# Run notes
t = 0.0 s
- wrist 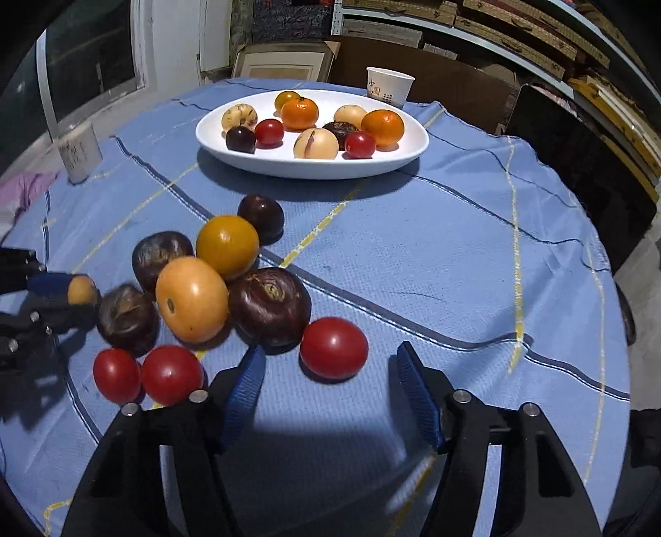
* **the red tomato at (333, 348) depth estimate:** 0.108 m
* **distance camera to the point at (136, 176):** 0.211 m
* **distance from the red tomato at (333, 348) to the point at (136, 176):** 0.292 m
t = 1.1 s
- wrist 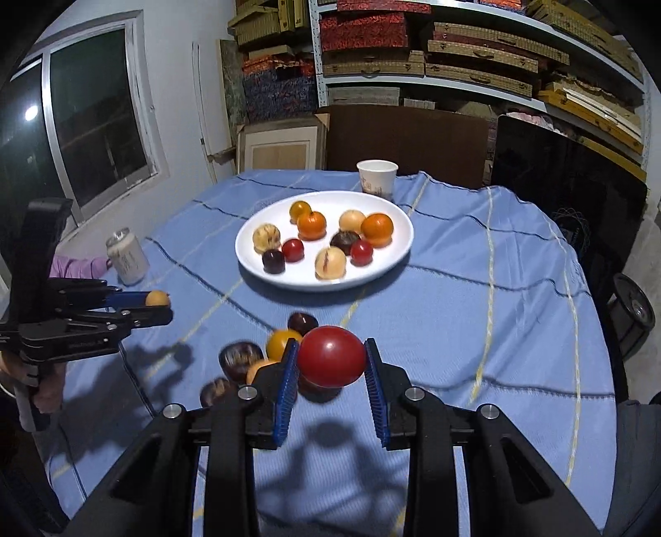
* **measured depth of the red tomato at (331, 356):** 0.106 m
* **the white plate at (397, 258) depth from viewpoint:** 0.293 m
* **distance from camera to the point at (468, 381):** 0.189 m
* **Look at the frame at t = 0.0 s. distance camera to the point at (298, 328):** 0.119 m
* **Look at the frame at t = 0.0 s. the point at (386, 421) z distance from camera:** 0.110 m
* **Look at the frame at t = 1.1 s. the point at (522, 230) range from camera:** 0.378 m
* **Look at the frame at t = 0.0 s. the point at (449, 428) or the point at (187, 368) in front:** the point at (449, 428)
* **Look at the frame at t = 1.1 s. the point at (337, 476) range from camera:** 0.157 m
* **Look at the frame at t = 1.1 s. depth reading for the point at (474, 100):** 0.880 m
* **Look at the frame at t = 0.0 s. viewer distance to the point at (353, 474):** 0.094 m
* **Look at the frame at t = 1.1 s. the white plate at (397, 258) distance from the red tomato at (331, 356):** 0.210 m
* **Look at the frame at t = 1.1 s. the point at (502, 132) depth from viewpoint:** 0.791 m
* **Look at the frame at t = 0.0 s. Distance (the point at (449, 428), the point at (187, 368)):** 0.106 m
